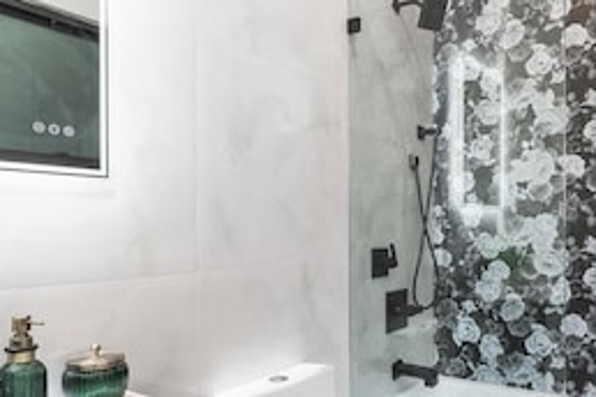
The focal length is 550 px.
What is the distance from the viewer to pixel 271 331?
1.68 metres

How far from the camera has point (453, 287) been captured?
220cm

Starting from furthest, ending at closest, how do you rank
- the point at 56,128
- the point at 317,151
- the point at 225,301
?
the point at 317,151 → the point at 225,301 → the point at 56,128

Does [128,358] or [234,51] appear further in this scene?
[234,51]

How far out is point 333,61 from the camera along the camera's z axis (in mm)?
1970

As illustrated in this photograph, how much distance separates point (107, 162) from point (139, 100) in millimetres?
173

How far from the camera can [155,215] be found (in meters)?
1.41

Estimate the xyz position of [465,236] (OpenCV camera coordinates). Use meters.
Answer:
(0.69, 0.16, 2.12)

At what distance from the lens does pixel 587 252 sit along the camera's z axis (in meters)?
2.13

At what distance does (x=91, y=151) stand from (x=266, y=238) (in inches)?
22.2

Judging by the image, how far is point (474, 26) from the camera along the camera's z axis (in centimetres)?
213

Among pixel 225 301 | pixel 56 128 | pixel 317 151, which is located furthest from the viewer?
pixel 317 151

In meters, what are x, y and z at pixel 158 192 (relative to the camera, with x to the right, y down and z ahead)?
(-0.32, -0.01, 1.41)

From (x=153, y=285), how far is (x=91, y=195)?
26cm

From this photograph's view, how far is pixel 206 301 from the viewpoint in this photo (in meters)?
1.50

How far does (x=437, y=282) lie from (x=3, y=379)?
1621 mm

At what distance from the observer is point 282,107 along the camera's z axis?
176 centimetres

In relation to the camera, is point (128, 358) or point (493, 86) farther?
point (493, 86)

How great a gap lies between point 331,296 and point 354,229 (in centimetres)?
28

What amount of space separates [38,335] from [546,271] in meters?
1.62

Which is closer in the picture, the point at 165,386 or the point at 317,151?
the point at 165,386

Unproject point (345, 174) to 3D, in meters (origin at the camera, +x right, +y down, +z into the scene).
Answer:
(0.20, -0.08, 2.02)

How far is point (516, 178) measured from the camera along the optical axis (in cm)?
198
